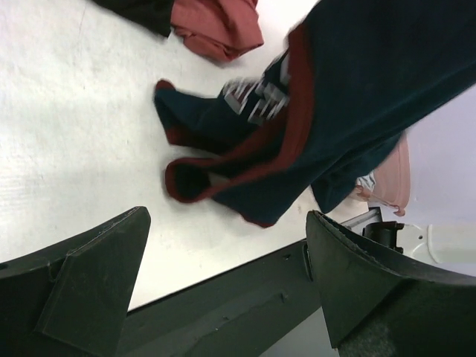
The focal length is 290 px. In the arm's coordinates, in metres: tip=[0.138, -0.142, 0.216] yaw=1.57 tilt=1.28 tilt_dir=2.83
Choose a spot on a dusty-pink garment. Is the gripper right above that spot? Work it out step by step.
Dusty-pink garment: at (219, 30)
Where the gripper would land: (88, 235)
Gap right in the picture ~ 0.122 m
Gap up in the picture ~ 0.294 m
Picture right, in the arm's axes = (cos(yaw), sin(yaw)) = (cos(1.57), sin(1.57)) = (0.001, 1.000)
Picture up, in the arm's axes = (-sin(yaw), cos(yaw)) = (-1.000, 0.001)
Move = gap right * picture right + gap up * picture up = 0.122 * (0.001, 1.000) + 0.294 * (-1.000, 0.001) = (-0.294, 0.122) m
Target = tip + move = (0.138, -0.142) + (-0.294, 0.122) = (-0.156, -0.020) m
Length of the move = sqrt((-0.294)**2 + 0.122**2) = 0.318 m
Lined up (within 0.02 m)? 0.318 >= 0.02, so no
